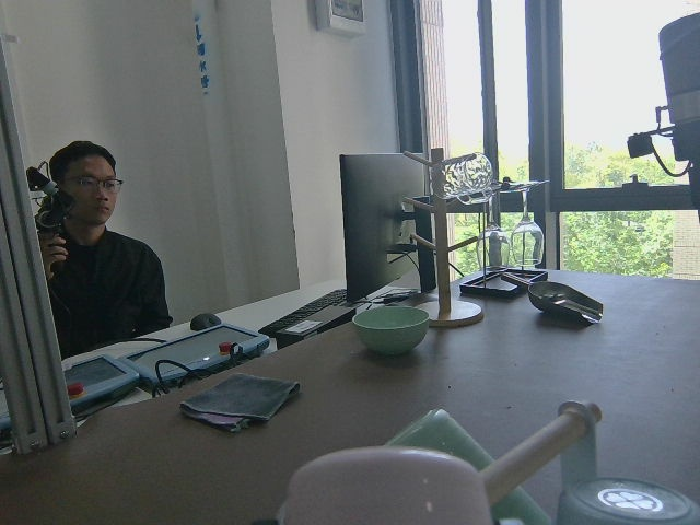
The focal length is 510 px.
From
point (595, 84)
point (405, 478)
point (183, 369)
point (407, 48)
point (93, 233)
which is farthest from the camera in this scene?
point (407, 48)

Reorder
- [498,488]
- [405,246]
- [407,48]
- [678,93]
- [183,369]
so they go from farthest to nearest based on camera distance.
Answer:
[407,48] → [405,246] → [183,369] → [678,93] → [498,488]

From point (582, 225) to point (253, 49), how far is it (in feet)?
6.345

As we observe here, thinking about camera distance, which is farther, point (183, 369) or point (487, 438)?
point (183, 369)

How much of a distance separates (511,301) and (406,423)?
1.939 ft

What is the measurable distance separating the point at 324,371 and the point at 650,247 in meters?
2.325

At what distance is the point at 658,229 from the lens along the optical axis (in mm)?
2491

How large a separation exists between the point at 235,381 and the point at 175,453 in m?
0.183

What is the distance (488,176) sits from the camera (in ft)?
3.255

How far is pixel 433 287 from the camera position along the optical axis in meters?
1.318

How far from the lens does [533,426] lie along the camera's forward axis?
1.935 ft

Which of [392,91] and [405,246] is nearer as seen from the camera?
[405,246]

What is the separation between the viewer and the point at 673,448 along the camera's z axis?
519mm

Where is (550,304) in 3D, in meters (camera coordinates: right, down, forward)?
(0.387, 0.076, 0.983)

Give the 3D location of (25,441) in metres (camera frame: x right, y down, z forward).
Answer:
(-0.396, 0.215, 0.617)

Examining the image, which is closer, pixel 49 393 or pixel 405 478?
pixel 405 478

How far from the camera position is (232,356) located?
3.765ft

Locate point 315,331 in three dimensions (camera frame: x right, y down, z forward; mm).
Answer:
(-80, 152, 1160)

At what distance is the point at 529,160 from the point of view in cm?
279.4

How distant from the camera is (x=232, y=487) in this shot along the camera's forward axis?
0.521 m

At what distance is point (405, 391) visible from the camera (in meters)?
0.712

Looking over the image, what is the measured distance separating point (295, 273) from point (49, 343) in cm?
201.8

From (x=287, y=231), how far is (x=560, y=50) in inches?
66.16
